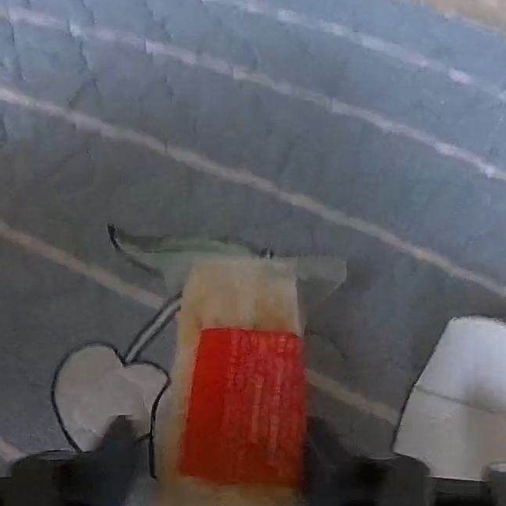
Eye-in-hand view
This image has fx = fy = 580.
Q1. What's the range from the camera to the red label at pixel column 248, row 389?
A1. 12.2 centimeters.

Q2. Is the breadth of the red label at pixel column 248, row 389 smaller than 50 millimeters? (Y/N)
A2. Y.

